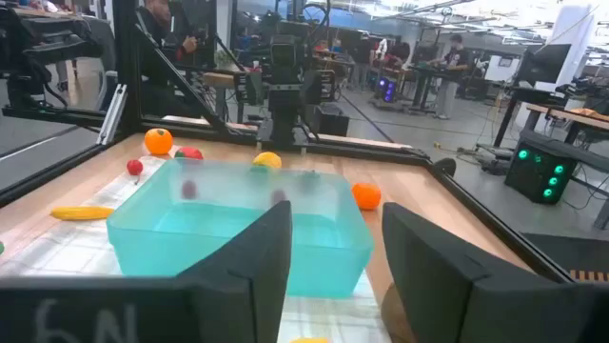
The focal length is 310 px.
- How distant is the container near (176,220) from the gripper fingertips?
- roughly 352 mm
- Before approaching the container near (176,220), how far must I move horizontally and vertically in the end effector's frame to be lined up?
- 180 mm left and 151 mm down
